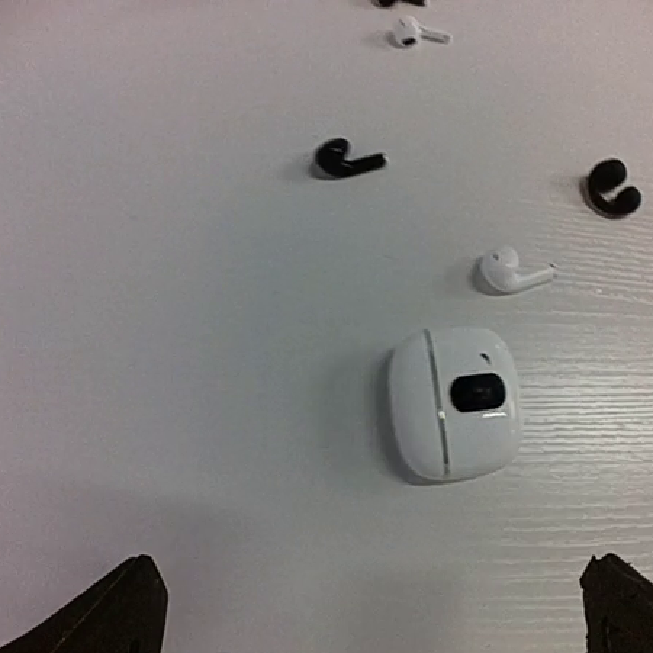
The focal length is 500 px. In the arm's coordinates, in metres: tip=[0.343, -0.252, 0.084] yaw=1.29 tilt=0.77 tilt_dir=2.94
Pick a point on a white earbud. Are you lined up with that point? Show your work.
White earbud: at (498, 264)
Going straight down, the gripper lands at: (387, 554)
Gap right in the picture: about 0.046 m
Gap up in the picture: about 0.108 m
Picture right, in the arm's axes = (cos(yaw), sin(yaw)) = (cos(1.29), sin(1.29)) = (0.277, 0.961)
Picture up, in the arm's axes = (-sin(yaw), cos(yaw)) = (-0.961, 0.277)
Move = gap right * picture right + gap up * picture up = 0.046 * (0.277, 0.961) + 0.108 * (-0.961, 0.277) = (-0.091, 0.074) m
Target = tip + move = (0.343, -0.252) + (-0.091, 0.074) = (0.252, -0.178) m
Length of the move = sqrt((-0.091)^2 + 0.074^2) = 0.117 m
Lined up (within 0.02 m)? 0.117 >= 0.02, so no
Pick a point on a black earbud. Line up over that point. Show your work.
Black earbud: at (608, 173)
Going straight down, the gripper lands at: (387, 554)
Gap right in the picture: about 0.104 m
Gap up in the picture: about 0.155 m
Picture right, in the arm's axes = (cos(yaw), sin(yaw)) = (cos(1.29), sin(1.29)) = (0.277, 0.961)
Picture up, in the arm's axes = (-sin(yaw), cos(yaw)) = (-0.961, 0.277)
Move = gap right * picture right + gap up * picture up = 0.104 * (0.277, 0.961) + 0.155 * (-0.961, 0.277) = (-0.120, 0.143) m
Target = tip + move = (0.343, -0.252) + (-0.120, 0.143) = (0.223, -0.109) m
Length of the move = sqrt((-0.120)^2 + 0.143^2) = 0.187 m
Lined up before moving (within 0.02 m)? 0.187 >= 0.02, so no
